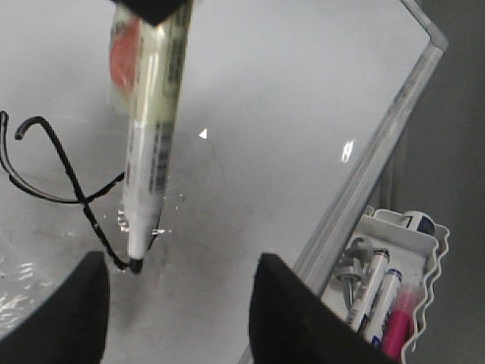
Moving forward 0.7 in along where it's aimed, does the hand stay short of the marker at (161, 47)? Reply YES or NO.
YES

